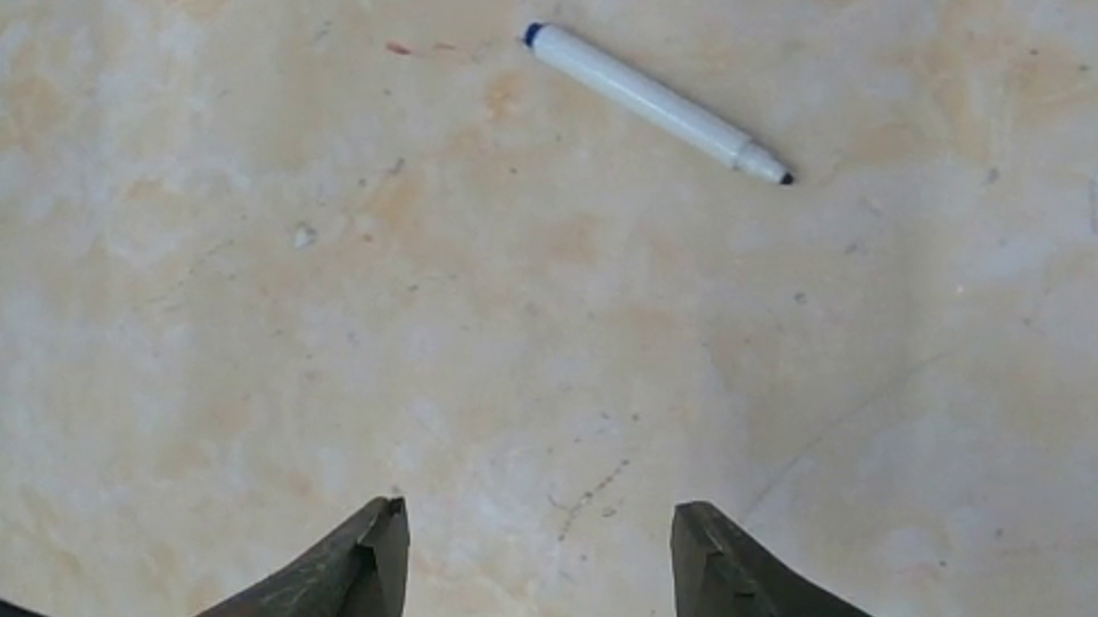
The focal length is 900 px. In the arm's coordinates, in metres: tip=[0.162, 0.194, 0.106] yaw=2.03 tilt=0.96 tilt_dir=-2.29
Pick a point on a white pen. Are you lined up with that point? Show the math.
White pen: at (561, 48)
Going straight down, the gripper lands at: (724, 479)
Offset right in the picture ~ -0.040 m
Offset up in the picture ~ 0.115 m
Picture right, in the arm's axes = (cos(yaw), sin(yaw)) = (cos(2.03), sin(2.03)) = (-0.443, 0.896)
Picture up, in the arm's axes = (-sin(yaw), cos(yaw)) = (-0.896, -0.443)
Move = offset right * picture right + offset up * picture up = -0.040 * (-0.443, 0.896) + 0.115 * (-0.896, -0.443) = (-0.085, -0.087) m
New position = tip + move = (0.162, 0.194) + (-0.085, -0.087) = (0.077, 0.107) m
Length of the move = sqrt((-0.085)**2 + (-0.087)**2) = 0.122 m
Lined up (within 0.02 m)? 0.122 >= 0.02, so no
